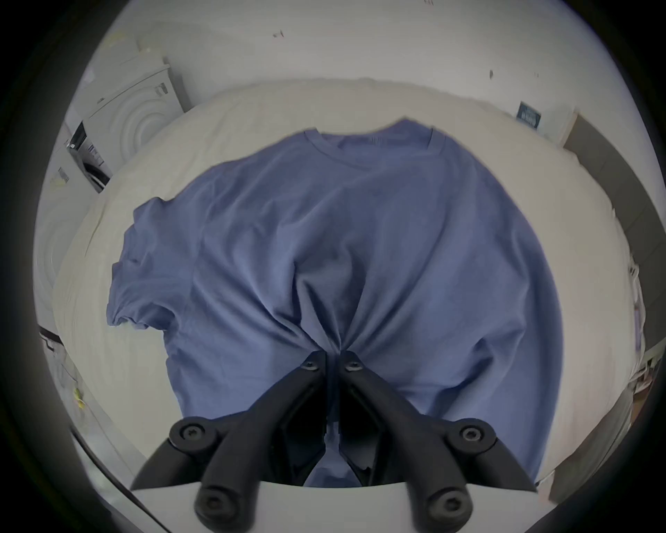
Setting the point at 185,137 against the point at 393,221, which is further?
the point at 185,137

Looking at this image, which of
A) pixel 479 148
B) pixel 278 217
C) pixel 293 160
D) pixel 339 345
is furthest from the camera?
pixel 479 148

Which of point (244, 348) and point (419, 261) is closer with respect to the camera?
point (244, 348)

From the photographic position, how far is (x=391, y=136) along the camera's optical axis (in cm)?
21.8

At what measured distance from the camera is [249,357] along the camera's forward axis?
118 mm

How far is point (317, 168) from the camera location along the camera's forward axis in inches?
8.10

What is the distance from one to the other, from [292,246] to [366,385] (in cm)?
10.8

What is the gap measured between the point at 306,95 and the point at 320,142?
0.325 metres

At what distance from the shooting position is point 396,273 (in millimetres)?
138

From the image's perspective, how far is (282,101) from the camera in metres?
0.366

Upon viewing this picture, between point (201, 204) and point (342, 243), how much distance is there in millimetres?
171

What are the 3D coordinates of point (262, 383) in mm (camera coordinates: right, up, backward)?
(-47, -77, -110)

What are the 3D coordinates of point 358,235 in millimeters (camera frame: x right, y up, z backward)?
(20, 25, -154)

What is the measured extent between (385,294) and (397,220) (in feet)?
0.219

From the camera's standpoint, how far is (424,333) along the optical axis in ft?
0.394

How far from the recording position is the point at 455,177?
0.176 metres

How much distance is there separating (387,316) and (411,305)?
0.061 feet

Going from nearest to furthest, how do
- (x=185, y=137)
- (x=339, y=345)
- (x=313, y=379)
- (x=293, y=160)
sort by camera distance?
(x=313, y=379) < (x=339, y=345) < (x=293, y=160) < (x=185, y=137)

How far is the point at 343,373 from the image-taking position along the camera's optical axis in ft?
0.263

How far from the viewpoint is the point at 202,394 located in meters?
0.107

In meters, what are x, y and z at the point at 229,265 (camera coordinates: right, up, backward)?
(-0.085, 0.001, -0.147)

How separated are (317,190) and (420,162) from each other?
4.79 inches

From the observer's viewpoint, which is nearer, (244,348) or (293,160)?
(244,348)
